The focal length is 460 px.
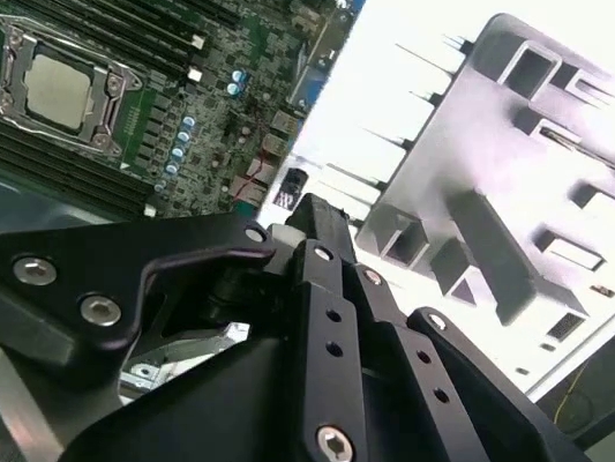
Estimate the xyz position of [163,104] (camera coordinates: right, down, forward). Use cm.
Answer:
(-10.3, -9.0, 32.4)

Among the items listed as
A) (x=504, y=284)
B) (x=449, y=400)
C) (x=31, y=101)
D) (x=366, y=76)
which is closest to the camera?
(x=449, y=400)

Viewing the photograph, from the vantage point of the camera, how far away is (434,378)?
0.09m

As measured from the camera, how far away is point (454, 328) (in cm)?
12.4

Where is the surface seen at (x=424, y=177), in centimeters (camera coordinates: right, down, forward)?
(9.4, -4.3, 37.5)

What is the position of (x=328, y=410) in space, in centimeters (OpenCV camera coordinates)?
(0.3, 2.8, 7.0)

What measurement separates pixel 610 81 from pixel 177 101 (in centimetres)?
31.1

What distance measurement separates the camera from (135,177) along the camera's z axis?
1.177 feet

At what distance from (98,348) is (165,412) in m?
0.01

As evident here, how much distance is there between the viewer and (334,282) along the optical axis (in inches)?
4.50

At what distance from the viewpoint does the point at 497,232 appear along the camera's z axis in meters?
0.33

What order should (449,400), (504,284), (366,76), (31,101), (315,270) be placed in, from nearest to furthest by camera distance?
(449,400), (315,270), (366,76), (504,284), (31,101)

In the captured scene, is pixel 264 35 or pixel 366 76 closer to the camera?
pixel 366 76

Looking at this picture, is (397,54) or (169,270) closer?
(169,270)

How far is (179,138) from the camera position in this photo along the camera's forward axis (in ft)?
1.12

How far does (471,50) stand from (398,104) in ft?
0.20

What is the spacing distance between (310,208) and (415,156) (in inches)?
9.10

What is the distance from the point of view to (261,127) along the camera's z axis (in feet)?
1.10

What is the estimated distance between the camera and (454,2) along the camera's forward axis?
316 millimetres

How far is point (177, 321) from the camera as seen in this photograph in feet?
0.34

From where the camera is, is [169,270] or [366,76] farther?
[366,76]

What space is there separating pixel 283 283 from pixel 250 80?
0.24m

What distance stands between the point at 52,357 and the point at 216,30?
0.28m
